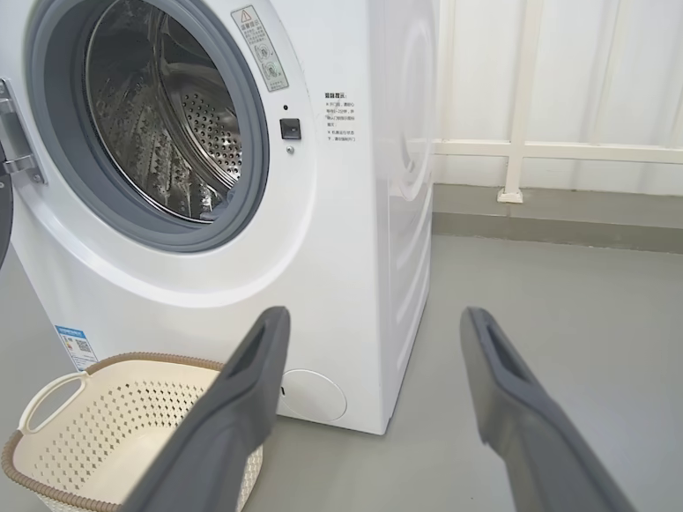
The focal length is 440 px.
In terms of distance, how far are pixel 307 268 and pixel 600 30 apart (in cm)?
93.5

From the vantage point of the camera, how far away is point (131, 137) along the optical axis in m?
0.662

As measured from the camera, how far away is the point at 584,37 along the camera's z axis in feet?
3.135

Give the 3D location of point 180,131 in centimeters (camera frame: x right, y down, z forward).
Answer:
(-27.9, -21.5, 75.1)

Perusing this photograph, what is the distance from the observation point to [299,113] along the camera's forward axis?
0.424 meters

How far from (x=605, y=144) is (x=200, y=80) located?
952 millimetres

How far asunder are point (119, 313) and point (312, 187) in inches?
15.06

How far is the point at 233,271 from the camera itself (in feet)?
1.817

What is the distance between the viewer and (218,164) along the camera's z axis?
772mm

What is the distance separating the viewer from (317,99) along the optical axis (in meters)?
0.394

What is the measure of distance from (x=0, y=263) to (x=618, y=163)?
1330mm

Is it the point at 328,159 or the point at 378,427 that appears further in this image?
the point at 378,427

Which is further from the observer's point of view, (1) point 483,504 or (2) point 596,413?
(2) point 596,413

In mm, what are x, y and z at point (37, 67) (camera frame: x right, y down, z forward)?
(-348, -216, 493)

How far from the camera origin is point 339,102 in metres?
0.389

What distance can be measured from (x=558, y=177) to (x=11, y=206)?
121.5 centimetres

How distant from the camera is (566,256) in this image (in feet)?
3.329

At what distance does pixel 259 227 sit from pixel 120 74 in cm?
34.9

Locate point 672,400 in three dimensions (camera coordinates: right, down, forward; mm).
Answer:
(497, 218, 624)

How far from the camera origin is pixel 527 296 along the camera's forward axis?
895mm

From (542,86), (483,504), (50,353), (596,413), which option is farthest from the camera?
(542,86)

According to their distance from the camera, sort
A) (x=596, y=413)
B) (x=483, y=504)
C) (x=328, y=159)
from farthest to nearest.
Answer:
(x=596, y=413) > (x=483, y=504) > (x=328, y=159)

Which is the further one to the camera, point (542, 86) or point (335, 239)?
point (542, 86)
